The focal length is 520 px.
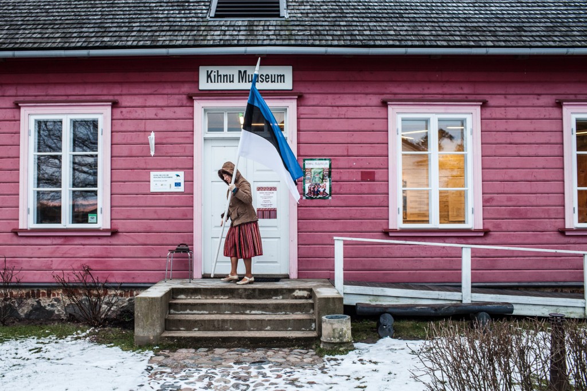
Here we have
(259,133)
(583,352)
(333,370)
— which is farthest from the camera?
(259,133)

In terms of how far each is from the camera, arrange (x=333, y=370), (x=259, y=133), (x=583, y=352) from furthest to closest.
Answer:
(x=259, y=133), (x=333, y=370), (x=583, y=352)

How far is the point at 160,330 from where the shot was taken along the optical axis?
249 inches

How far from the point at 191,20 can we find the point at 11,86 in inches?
116

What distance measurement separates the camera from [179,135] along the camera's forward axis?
794 cm

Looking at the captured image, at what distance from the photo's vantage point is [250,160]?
8.09m

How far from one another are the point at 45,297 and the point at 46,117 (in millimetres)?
2738

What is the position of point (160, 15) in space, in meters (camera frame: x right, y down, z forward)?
(-2.11, -2.87, 8.30)

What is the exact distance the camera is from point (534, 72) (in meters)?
8.12

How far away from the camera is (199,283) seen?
7250 millimetres

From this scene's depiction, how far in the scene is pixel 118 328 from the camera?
725 cm

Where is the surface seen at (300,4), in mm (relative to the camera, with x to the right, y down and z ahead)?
(110, -3185, 8672)

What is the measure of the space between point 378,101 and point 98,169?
4.41 metres

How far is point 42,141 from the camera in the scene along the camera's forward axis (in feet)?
26.3

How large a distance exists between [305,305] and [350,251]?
59.0 inches

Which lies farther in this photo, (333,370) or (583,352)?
(333,370)

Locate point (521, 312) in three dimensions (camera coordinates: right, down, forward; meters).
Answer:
(3.14, 1.62, 7.19)

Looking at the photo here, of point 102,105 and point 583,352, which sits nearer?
point 583,352

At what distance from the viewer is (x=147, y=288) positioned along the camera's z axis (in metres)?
7.72

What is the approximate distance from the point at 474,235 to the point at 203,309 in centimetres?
420

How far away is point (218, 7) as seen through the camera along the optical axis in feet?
28.6

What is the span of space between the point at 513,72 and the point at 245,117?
4345mm

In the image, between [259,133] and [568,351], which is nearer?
[568,351]
